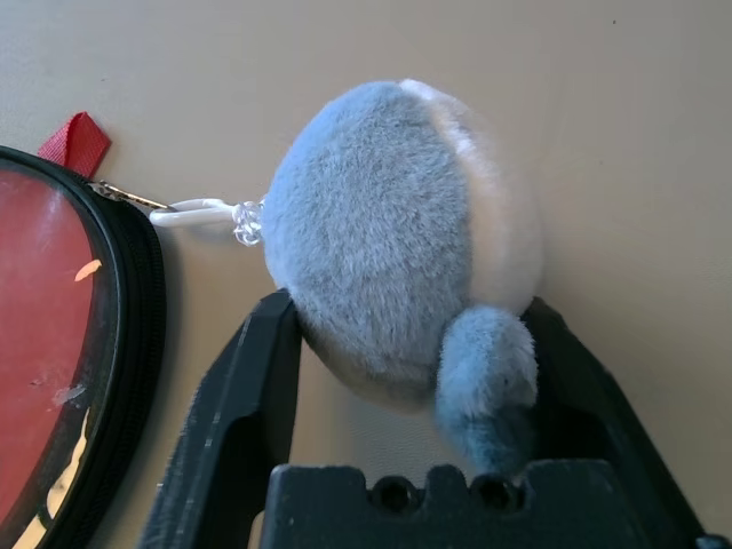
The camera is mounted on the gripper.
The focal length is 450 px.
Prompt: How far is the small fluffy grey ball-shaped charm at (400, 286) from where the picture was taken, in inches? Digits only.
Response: 3.3

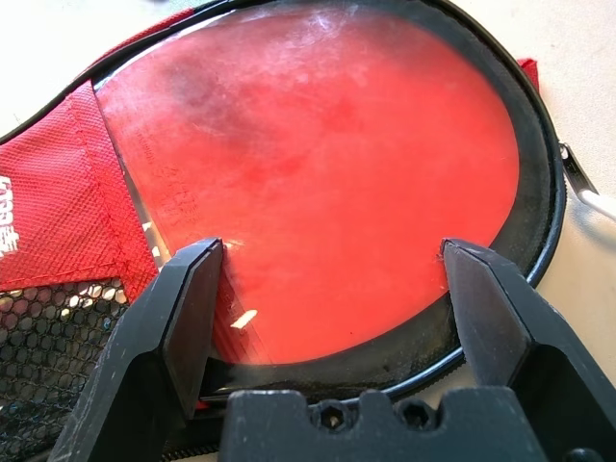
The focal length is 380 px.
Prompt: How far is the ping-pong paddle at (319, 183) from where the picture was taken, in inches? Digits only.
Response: 5.4

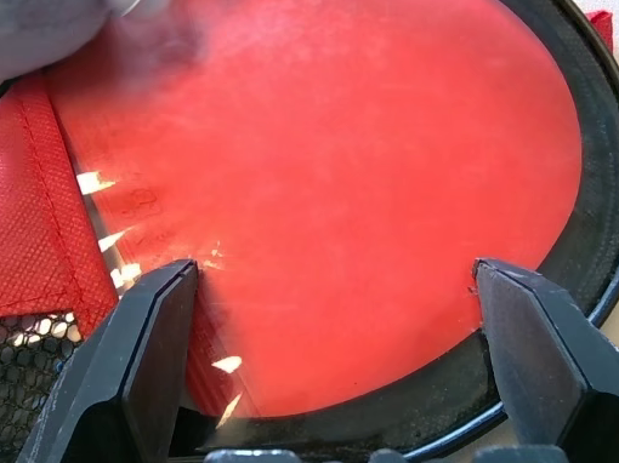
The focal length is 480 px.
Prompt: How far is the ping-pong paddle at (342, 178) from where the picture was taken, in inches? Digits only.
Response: 5.3

